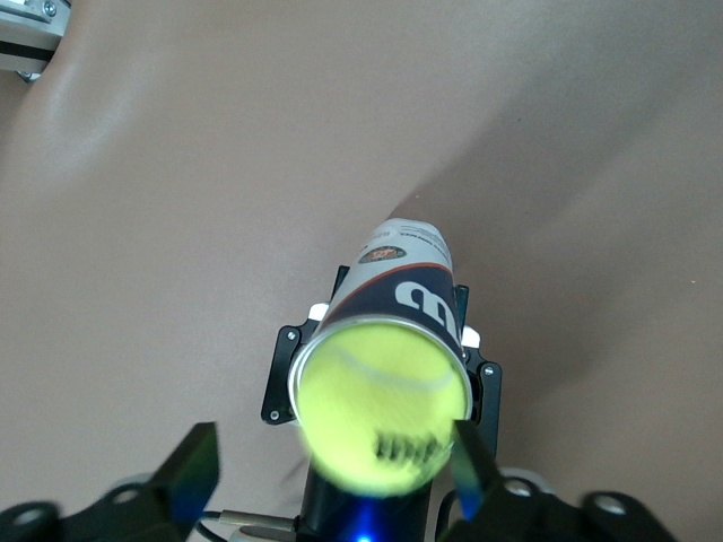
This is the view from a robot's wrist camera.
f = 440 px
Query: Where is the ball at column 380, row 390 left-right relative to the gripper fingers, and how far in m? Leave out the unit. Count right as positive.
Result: +0.016
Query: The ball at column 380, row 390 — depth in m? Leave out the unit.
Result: 0.152
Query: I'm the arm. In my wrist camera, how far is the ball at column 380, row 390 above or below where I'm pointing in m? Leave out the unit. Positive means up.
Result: +0.020
